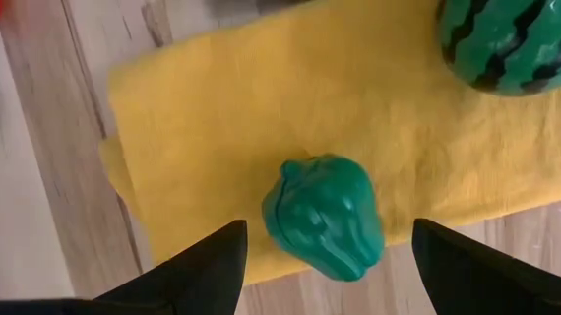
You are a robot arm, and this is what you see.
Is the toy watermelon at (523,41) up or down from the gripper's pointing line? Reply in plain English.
To aim directly at the toy watermelon at (523,41), the end effector must shift, in its own frame, up.

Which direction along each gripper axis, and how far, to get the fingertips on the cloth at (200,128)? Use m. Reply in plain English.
The hand-frame displacement from the fingertips to the cloth at (200,128) is 0.060 metres left, 0.024 metres up and 0.055 metres forward.

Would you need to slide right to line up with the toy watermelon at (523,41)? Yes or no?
Yes.

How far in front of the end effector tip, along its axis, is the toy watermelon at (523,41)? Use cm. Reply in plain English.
Projected onto the approach axis, the distance from the fingertips to the toy watermelon at (523,41) comes to 1.0 centimetres.

